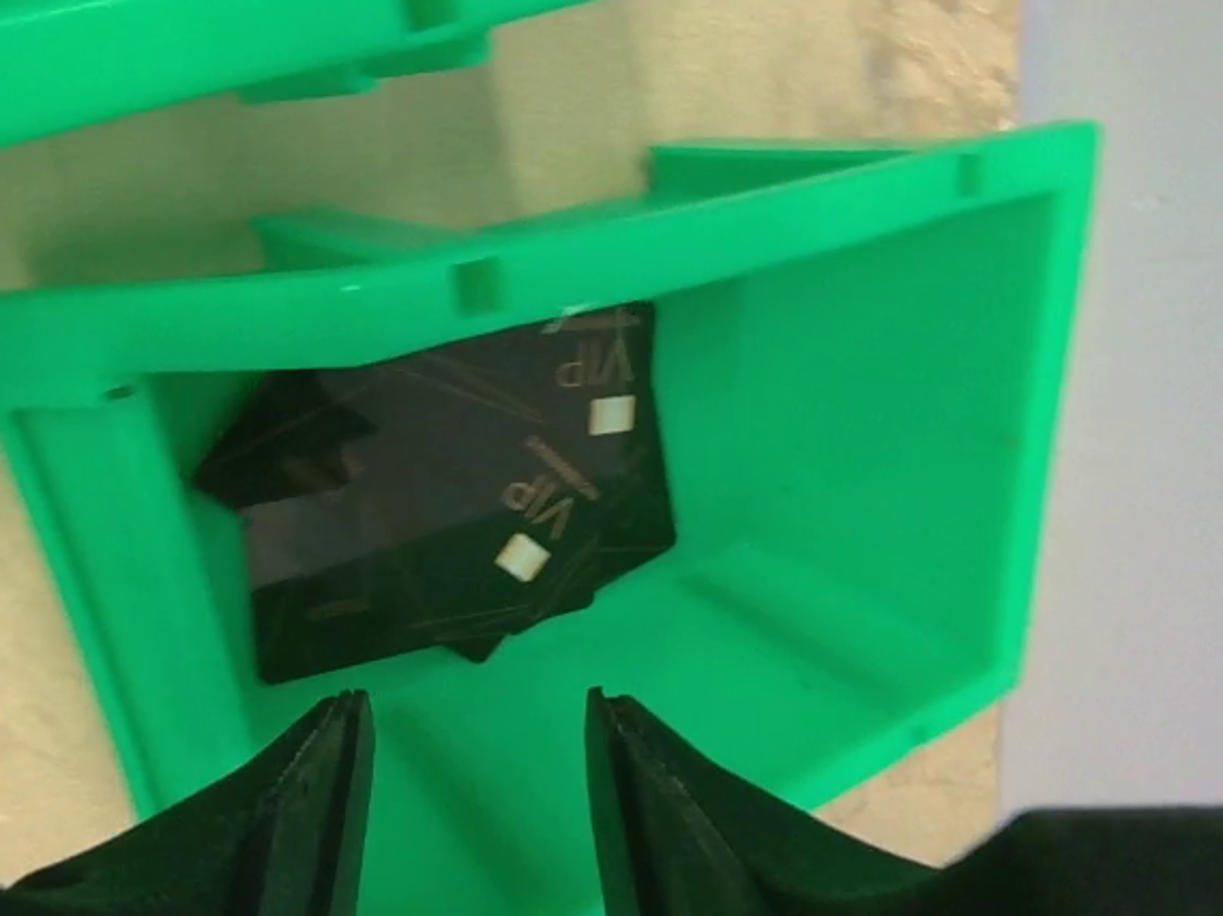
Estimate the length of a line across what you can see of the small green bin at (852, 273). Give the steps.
Actual size ≈ 18.1 cm
Edges: (88, 662), (1044, 488)
Size in the image = √((1044 − 88)² + (662 − 488)²) = 972 px
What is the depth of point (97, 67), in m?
0.082
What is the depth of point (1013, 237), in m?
0.167
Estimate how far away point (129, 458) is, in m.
0.130
